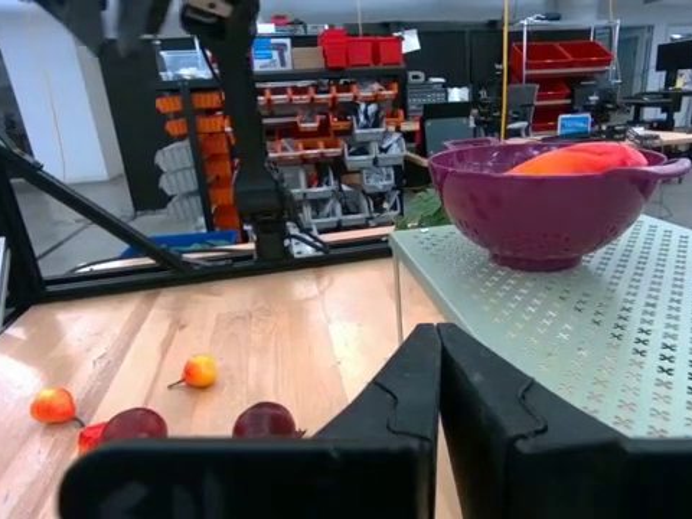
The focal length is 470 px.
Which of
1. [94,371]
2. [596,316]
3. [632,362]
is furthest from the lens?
[94,371]

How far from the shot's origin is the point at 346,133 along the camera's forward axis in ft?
7.883

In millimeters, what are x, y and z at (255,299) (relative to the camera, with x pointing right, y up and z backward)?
(-128, -57, -691)

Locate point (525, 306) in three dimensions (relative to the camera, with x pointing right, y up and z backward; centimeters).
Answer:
(10.2, -2.7, -25.8)

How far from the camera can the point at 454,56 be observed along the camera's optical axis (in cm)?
487.2

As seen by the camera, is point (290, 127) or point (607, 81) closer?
point (290, 127)

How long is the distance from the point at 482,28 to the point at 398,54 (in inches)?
121.82

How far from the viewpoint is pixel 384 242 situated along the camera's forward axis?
0.829m

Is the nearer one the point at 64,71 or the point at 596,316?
the point at 596,316

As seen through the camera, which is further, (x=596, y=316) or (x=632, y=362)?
(x=596, y=316)

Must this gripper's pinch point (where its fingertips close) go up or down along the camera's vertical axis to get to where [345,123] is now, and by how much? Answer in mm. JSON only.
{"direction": "up", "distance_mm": 707}

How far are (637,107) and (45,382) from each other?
212.94 inches

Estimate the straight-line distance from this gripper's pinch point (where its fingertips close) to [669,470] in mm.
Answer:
75

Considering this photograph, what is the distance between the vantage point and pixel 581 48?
4.948 metres

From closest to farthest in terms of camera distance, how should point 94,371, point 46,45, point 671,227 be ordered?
point 671,227 < point 94,371 < point 46,45

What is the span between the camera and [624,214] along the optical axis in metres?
0.248

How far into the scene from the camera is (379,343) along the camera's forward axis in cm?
53.2

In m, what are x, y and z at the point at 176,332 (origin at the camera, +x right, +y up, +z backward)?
(-0.213, -0.092, -0.612)

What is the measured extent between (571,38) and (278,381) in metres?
5.884

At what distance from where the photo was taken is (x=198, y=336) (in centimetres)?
59.3

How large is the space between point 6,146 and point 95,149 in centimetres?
495.3

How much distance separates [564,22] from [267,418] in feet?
19.677

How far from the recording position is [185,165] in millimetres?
2773

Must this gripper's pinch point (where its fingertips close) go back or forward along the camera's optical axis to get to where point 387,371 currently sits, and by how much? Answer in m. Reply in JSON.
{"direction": "back", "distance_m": 0.029}

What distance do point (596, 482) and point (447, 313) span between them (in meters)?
0.237

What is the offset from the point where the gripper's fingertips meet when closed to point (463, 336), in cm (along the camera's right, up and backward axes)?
(0.4, 0.3, 1.1)

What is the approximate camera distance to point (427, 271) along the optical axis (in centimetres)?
32.0
